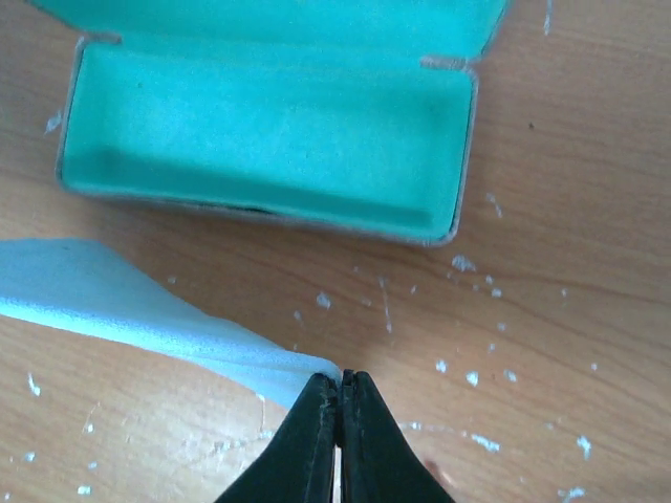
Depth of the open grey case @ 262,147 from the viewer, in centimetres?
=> 17.0 centimetres
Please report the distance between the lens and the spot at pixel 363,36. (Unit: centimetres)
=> 14.2 centimetres
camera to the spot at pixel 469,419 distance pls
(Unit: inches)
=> 6.1 inches
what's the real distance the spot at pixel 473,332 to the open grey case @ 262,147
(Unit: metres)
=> 0.112 metres
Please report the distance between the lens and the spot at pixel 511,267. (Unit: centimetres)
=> 15.5 centimetres
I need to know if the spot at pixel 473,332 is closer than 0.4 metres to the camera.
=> yes
